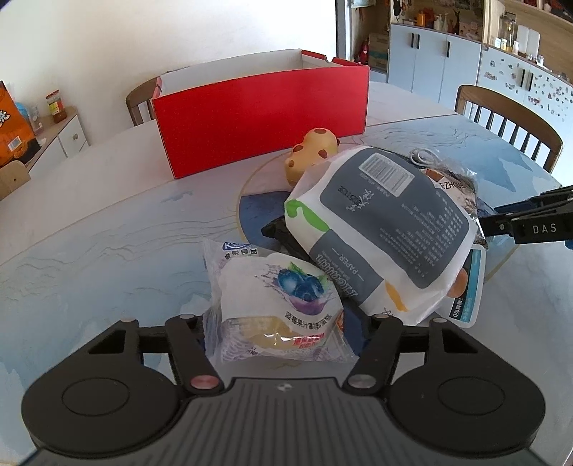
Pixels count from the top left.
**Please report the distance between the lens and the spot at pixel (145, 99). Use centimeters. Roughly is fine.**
Looks like 86 cm.

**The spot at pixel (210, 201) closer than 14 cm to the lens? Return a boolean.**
false

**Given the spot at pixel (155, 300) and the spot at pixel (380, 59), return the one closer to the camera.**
The nearer one is the spot at pixel (155, 300).

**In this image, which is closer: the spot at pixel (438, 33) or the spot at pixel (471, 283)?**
The closer one is the spot at pixel (471, 283).

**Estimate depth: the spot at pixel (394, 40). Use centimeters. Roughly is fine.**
Depth: 185 cm.

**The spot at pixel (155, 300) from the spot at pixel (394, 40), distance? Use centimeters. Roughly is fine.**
approx 279 cm

